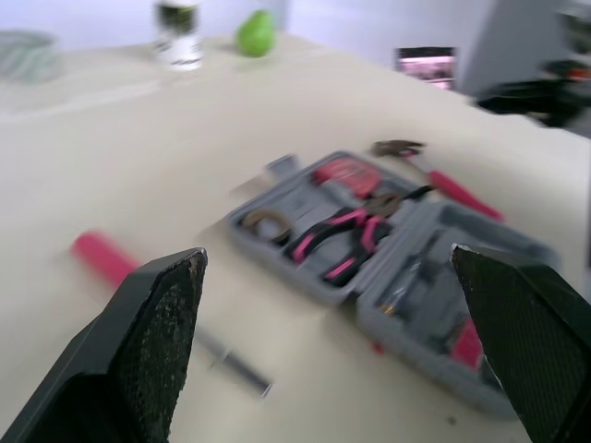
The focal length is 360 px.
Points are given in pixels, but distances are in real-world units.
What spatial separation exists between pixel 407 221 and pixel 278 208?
117 millimetres

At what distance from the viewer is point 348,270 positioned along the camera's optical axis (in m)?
0.266

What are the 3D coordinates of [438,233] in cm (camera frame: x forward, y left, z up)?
(33.4, -12.9, -1.2)

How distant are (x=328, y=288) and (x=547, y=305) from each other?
0.187m

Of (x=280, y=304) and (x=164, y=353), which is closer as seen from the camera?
(x=164, y=353)

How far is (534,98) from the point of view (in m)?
0.347

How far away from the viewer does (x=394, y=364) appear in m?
0.226

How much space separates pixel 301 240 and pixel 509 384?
211mm

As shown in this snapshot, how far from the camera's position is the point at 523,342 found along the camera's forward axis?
0.238 ft

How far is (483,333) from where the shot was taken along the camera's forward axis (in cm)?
8.9

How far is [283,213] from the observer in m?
0.318

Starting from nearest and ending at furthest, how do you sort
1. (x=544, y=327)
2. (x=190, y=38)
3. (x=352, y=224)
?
(x=544, y=327)
(x=352, y=224)
(x=190, y=38)

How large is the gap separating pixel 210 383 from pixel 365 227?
17.9 centimetres

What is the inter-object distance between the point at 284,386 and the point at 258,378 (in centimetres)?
1.6

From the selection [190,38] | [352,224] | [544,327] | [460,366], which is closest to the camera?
[544,327]

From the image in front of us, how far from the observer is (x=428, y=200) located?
0.364 meters

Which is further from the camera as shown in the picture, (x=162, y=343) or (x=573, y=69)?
(x=573, y=69)

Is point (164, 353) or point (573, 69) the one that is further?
point (573, 69)

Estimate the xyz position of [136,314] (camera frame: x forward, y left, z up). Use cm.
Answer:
(6.3, 2.8, -1.7)

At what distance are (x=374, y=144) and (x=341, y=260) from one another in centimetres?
23.9

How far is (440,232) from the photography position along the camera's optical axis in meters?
0.336

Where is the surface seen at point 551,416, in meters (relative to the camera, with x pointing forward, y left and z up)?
(0.065, -0.046, -0.036)

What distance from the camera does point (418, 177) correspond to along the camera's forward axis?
432mm
